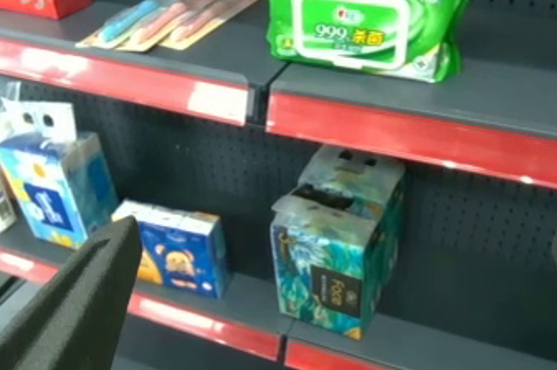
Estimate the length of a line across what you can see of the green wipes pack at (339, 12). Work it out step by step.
Real size: about 18.0 cm
Opposite edges: (269, 7), (455, 21)
Apparent size = sqrt((455 - 269)^2 + (21 - 7)^2) = 187 px
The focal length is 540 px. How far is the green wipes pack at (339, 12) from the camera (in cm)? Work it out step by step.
Distance = focal length * real size / apparent size = 540 * 18.0 / 187 = 52.0 cm
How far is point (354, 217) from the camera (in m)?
0.696
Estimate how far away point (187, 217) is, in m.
0.773
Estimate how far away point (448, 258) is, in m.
0.889
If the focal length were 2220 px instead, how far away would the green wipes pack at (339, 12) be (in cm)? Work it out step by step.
Distance = focal length * real size / apparent size = 2220 * 18.0 / 187 = 213.7 cm
